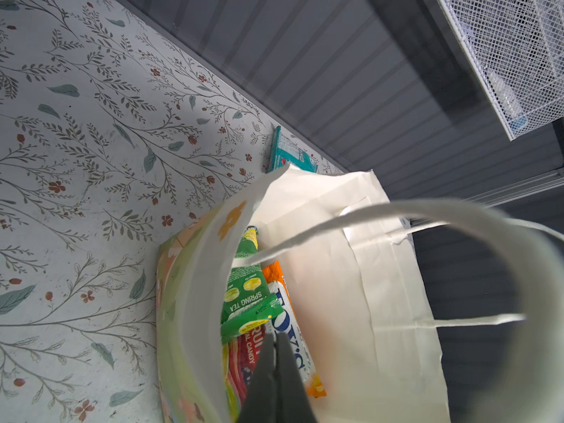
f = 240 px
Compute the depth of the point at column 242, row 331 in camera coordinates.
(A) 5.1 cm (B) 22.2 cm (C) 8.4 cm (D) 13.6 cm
(B)
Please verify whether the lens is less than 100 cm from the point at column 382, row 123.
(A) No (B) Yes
(B)
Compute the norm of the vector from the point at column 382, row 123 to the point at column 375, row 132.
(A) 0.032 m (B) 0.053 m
(A)
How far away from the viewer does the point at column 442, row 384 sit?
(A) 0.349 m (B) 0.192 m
(B)
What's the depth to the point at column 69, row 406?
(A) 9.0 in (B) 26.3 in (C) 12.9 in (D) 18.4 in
(A)
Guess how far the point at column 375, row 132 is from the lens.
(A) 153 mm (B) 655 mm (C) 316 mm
(B)
